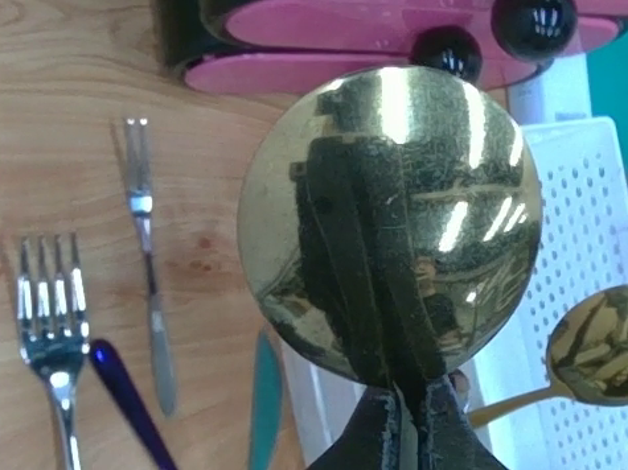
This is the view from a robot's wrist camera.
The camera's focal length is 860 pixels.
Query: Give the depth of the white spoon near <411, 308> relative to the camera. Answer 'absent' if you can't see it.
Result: absent
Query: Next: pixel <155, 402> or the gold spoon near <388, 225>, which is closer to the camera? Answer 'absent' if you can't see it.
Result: The gold spoon near <388, 225>.
